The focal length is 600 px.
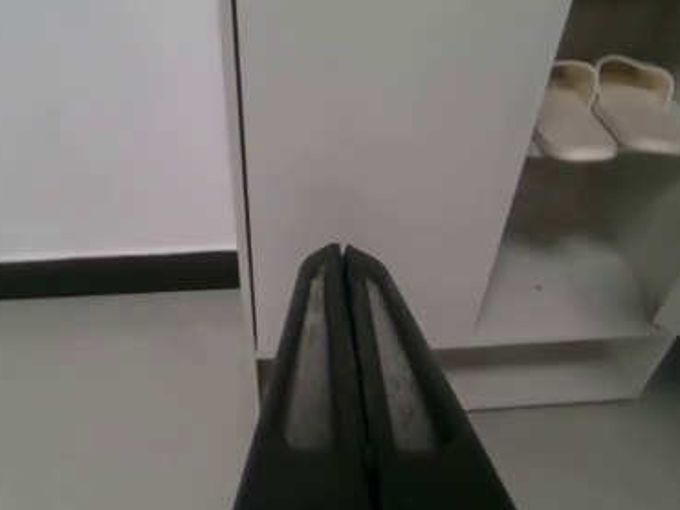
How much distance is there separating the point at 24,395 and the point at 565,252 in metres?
0.73

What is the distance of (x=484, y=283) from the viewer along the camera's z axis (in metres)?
0.62

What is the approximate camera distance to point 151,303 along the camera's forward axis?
0.88m

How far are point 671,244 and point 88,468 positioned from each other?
723 millimetres

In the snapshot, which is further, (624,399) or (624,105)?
(624,399)

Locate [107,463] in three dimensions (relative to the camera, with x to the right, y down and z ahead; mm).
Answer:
(-279, 249, 690)

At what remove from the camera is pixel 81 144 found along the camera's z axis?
746mm

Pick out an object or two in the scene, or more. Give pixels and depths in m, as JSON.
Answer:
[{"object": "cream slippers", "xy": [618, 110], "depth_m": 0.642}]

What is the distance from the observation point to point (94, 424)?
0.73 metres

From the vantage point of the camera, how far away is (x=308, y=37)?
430 millimetres

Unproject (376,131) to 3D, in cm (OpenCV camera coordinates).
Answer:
(2.8, -9.7, 48.8)

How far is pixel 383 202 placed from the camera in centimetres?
53.5

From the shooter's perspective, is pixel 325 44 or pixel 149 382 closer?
pixel 325 44

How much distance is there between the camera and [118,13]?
65.8 cm

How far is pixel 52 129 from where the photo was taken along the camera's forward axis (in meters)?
0.73

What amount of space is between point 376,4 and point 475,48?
8.4 centimetres

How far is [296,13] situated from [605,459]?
64.0cm

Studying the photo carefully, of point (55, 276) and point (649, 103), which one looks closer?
point (649, 103)
